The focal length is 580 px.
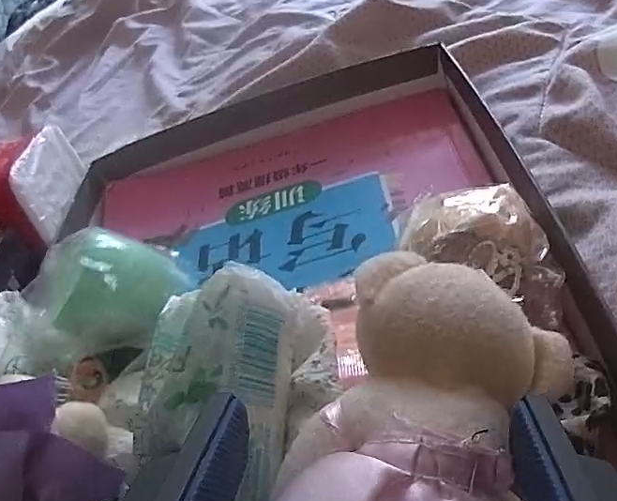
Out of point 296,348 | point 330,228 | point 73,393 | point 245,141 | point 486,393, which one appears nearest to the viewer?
point 486,393

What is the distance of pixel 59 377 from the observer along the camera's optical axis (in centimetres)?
20.1

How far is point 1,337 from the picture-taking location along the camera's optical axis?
202 millimetres

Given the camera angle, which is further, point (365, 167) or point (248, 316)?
point (365, 167)

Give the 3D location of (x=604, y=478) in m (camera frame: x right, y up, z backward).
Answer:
(0.048, -0.038, -0.082)

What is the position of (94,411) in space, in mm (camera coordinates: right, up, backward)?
(-65, -47, -160)

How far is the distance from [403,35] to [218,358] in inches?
12.49

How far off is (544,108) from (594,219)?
0.307 ft

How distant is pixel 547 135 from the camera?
25.2 centimetres

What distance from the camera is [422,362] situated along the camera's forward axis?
0.414 feet

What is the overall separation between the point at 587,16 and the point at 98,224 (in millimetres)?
347

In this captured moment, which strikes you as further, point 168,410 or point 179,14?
point 179,14

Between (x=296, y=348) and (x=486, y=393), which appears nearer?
(x=486, y=393)

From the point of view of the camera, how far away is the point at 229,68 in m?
0.46

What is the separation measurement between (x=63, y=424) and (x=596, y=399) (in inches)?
5.87

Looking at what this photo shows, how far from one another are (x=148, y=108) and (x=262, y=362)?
0.38 meters

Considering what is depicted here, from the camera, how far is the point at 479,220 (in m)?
0.17

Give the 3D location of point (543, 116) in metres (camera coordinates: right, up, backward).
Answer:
(0.114, 0.066, -0.262)

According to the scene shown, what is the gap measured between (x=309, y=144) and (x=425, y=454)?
0.764 ft

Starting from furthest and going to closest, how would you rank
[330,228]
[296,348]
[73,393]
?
[330,228] → [73,393] → [296,348]

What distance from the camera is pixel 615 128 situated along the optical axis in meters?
0.22

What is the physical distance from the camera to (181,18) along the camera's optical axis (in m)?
0.58

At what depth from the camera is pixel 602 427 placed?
0.14 metres
